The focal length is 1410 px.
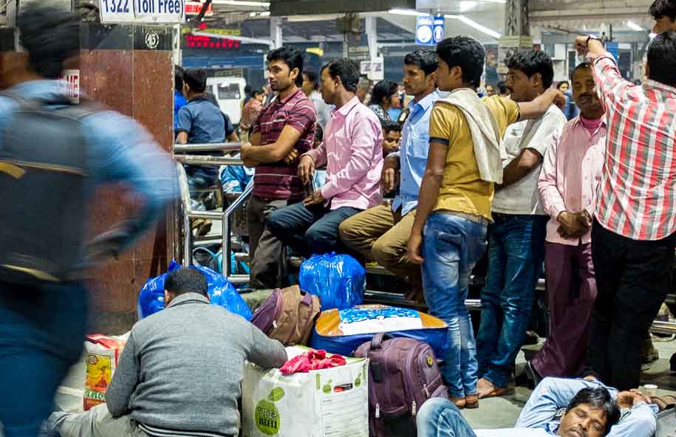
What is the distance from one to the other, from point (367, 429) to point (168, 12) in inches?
159

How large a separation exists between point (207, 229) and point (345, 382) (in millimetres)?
5172

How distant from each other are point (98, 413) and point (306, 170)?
10.3 ft

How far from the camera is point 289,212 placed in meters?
9.11

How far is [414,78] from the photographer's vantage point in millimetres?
8809

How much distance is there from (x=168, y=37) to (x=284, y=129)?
1.77 m

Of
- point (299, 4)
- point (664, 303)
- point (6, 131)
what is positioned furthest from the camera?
point (299, 4)

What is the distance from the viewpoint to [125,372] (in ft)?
19.4

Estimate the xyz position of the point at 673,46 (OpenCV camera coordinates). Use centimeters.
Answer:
(163, -84, 685)

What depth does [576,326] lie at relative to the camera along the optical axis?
295 inches

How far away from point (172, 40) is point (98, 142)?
6615 mm

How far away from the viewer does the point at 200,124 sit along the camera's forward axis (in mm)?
12195

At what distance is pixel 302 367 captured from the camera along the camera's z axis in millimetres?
6495

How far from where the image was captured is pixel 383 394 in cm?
681

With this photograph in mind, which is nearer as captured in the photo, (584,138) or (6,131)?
(6,131)

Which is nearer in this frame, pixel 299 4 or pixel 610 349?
pixel 610 349

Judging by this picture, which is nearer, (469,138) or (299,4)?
(469,138)

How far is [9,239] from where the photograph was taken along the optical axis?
3.94 metres

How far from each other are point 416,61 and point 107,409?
3429mm

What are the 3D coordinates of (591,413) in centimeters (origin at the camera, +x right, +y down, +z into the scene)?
(103, 79, 572)

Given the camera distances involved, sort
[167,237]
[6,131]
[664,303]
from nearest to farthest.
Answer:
1. [6,131]
2. [664,303]
3. [167,237]

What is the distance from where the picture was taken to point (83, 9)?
1012cm

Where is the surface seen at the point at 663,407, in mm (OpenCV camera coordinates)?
(1392, 810, 6034)
